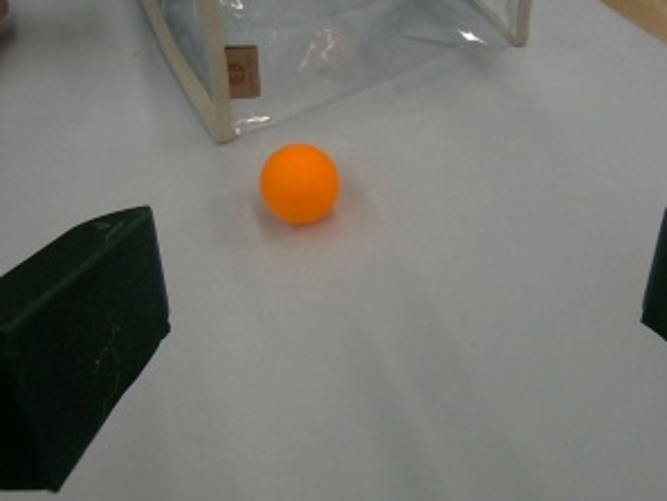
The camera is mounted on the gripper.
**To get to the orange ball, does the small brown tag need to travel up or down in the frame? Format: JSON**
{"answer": "down"}

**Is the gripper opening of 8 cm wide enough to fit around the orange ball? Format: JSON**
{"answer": true}

